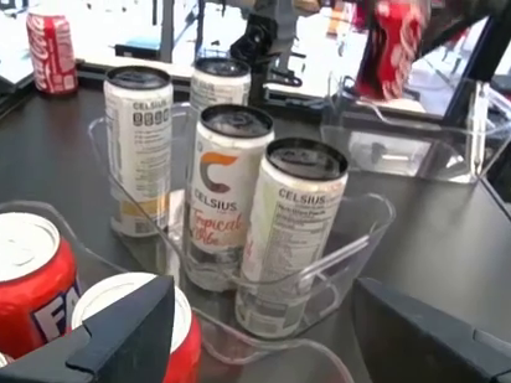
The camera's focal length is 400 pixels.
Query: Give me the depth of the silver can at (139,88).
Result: 32.2 cm
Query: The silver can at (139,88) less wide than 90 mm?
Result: Yep
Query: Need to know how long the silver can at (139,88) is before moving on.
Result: 16.0 cm
